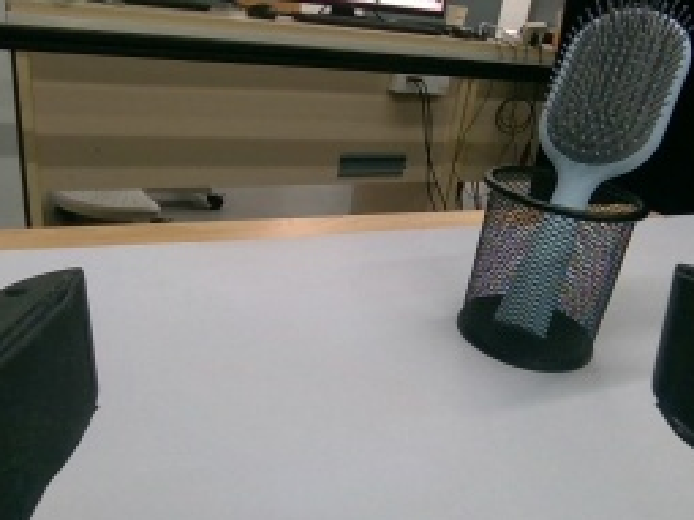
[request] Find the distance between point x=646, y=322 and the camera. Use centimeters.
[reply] 41.9 cm
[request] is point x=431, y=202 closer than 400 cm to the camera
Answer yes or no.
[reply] yes
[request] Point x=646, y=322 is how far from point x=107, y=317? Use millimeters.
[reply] 354 mm
